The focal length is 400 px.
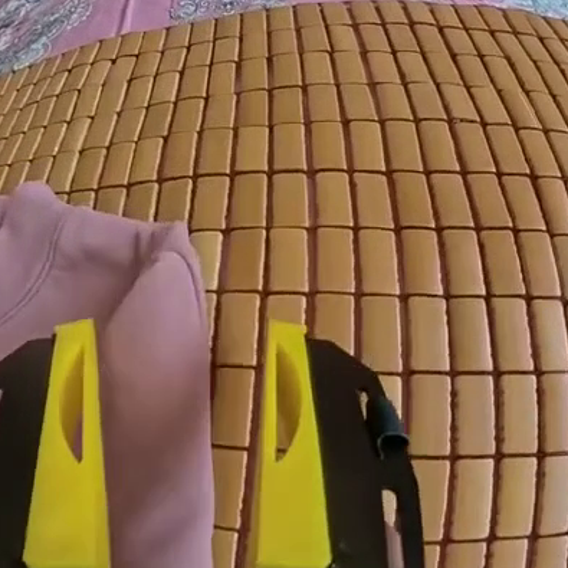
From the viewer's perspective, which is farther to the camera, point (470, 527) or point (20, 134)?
point (20, 134)

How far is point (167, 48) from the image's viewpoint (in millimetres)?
310

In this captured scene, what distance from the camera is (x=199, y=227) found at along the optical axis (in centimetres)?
22.6

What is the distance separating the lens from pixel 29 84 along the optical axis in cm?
32.4

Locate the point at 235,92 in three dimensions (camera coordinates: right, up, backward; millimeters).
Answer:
(-29, 137, -273)

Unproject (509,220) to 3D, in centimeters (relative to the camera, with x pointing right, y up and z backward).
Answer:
(12.8, 3.6, -21.4)

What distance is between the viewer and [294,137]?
0.247 meters

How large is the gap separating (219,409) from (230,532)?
5.8cm

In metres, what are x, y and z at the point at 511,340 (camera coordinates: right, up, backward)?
(0.115, -0.025, -0.188)

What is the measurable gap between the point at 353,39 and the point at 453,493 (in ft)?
0.998

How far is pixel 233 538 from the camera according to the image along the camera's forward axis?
0.158 metres

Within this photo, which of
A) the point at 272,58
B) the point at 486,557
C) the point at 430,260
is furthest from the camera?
the point at 272,58

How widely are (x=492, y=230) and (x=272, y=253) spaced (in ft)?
0.402

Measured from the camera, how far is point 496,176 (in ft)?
0.751

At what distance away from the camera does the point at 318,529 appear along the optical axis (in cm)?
6.3

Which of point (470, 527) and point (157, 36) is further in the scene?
point (157, 36)

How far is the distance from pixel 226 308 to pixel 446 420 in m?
0.120

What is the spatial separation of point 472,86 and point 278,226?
17.9 centimetres

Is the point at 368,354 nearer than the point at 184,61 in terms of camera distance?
Yes

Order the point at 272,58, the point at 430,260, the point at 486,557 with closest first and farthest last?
1. the point at 486,557
2. the point at 430,260
3. the point at 272,58

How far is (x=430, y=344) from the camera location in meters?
0.191

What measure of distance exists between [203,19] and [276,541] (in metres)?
0.397

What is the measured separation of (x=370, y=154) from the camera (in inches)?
9.35
